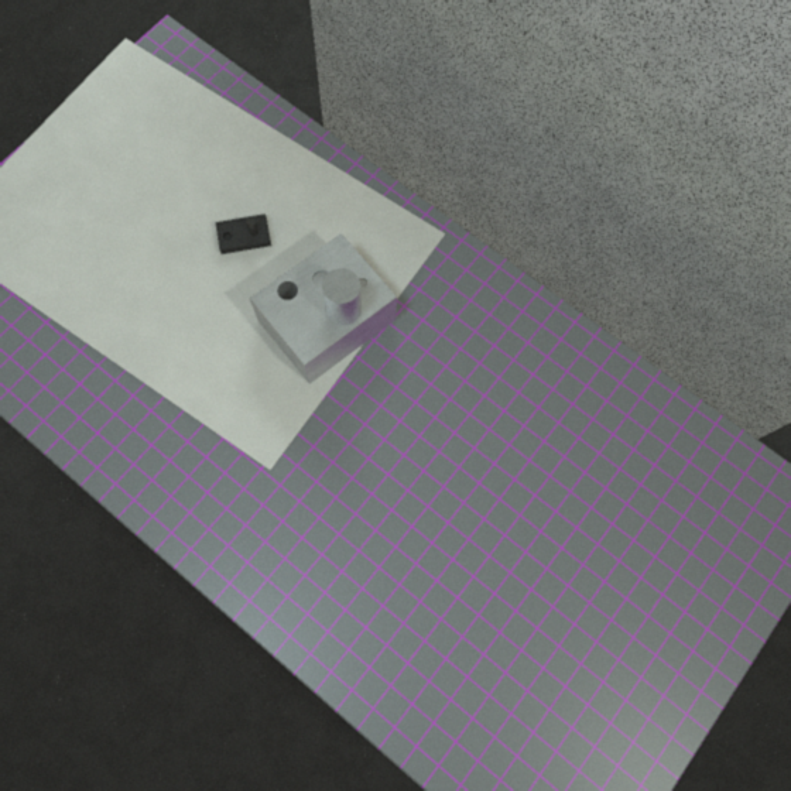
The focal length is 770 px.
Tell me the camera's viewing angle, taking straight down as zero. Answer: roughly 17 deg
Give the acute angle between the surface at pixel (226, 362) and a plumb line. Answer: roughly 90 deg
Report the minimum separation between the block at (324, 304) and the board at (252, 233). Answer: roughly 7.7 centimetres
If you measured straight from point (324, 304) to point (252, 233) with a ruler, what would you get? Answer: roughly 16.9 centimetres
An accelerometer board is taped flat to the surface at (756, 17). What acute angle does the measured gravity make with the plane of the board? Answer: roughly 0 deg
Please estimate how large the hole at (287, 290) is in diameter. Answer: roughly 2.6 centimetres
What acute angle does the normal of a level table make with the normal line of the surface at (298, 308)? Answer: roughly 0 deg
